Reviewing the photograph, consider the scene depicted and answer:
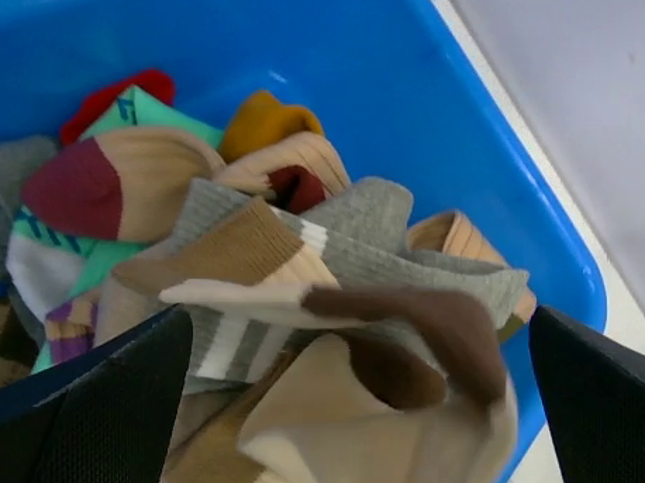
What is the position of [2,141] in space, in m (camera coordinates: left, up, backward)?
(0.153, 0.048, -0.279)

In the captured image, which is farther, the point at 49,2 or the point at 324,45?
the point at 324,45

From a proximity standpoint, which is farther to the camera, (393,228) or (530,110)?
(530,110)

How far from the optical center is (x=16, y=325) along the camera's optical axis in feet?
0.927

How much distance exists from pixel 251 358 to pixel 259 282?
0.030 m

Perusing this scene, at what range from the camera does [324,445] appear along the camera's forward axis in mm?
185

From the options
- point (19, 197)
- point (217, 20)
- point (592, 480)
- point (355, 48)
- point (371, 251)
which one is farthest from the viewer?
point (355, 48)

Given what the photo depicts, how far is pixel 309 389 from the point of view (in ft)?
0.679

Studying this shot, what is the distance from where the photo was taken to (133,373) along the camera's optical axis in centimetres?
11.5

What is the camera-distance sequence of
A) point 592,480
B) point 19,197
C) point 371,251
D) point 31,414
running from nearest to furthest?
point 31,414
point 592,480
point 371,251
point 19,197

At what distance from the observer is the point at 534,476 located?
1.428 feet

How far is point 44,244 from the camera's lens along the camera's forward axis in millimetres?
273

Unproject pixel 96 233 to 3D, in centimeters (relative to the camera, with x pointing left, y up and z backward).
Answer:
(10.5, 0.4, -26.7)

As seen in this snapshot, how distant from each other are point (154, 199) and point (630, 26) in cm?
44.1

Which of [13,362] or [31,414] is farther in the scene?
[13,362]

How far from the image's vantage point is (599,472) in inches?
3.98

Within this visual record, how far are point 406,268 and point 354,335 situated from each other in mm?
40

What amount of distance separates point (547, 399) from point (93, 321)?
188mm

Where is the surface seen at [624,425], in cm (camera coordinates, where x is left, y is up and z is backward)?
(-5.3, -3.2, -9.1)

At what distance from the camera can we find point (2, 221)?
27.1cm

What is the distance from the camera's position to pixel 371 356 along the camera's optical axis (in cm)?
20.5

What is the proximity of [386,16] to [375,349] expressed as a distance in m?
0.226

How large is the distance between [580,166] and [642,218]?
0.273 feet
